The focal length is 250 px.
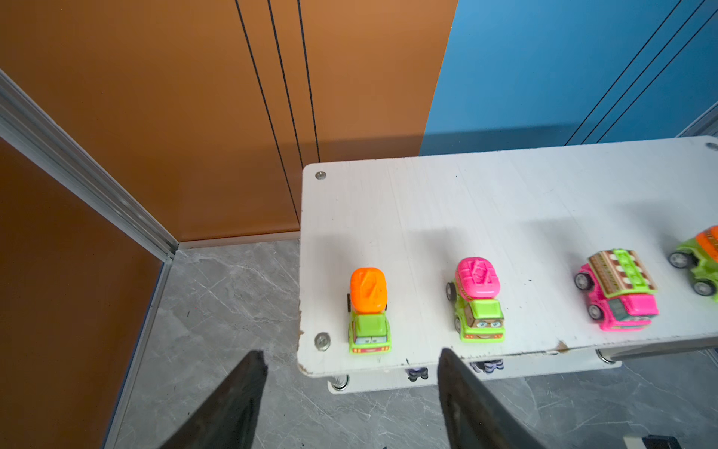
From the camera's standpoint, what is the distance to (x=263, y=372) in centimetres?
9.7

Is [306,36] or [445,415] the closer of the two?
[445,415]

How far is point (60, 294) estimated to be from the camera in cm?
40.1

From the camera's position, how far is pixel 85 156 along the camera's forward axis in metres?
0.432

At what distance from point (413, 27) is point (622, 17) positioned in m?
0.302

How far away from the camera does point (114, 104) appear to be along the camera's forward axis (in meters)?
0.377

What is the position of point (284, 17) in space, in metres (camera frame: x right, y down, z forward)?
(-0.082, -0.238, 0.315)

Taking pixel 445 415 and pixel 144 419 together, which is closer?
pixel 445 415

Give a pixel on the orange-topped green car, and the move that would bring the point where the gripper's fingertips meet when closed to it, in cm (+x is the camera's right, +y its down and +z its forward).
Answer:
[368,311], offset (1.3, 0.6, 7.4)

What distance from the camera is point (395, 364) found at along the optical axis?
0.583 feet

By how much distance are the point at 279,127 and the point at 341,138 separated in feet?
0.366

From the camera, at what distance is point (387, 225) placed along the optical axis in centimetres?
24.2

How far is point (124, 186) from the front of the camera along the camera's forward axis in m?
0.501

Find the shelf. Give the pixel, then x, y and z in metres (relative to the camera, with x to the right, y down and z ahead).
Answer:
[505, 195], at (0.161, -0.024, 0.260)

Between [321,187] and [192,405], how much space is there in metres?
0.467

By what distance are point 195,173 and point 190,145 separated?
0.064 meters

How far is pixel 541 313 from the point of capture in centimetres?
19.5

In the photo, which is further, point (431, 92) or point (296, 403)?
point (296, 403)

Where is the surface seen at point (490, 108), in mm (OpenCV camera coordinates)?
(249, -186, 447)
